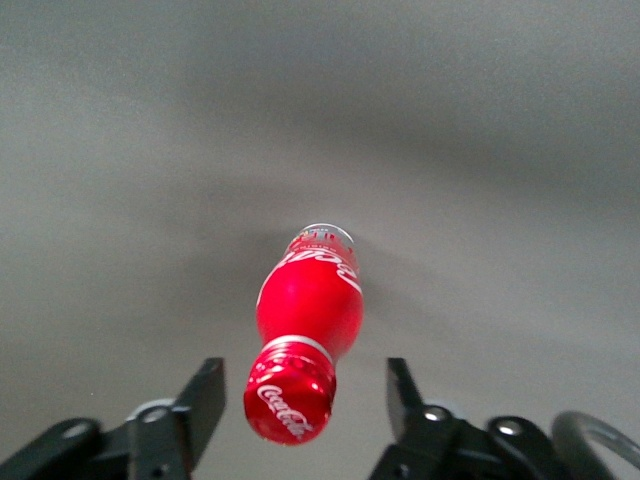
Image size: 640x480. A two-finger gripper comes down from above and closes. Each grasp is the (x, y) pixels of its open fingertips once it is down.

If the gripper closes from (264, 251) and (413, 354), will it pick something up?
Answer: No

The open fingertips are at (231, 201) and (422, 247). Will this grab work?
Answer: No

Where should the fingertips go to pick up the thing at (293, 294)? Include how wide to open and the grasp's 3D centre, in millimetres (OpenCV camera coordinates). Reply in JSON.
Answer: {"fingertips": [[231, 324], [369, 351]], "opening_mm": 50, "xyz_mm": [-9, 35, 137]}

